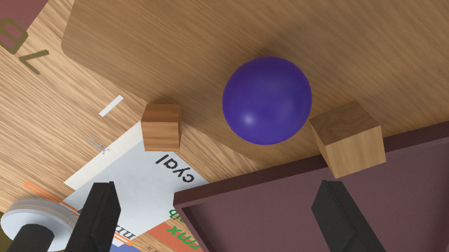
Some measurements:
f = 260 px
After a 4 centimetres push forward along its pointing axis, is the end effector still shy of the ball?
Yes.
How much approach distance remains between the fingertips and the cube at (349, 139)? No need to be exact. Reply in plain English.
Around 9 centimetres to go.
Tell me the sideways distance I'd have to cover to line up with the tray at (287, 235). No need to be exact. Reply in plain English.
11 centimetres right to line up with the tray.
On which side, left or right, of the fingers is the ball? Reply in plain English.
Easy: right.
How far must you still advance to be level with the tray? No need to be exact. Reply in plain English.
13 centimetres in the pointing direction.
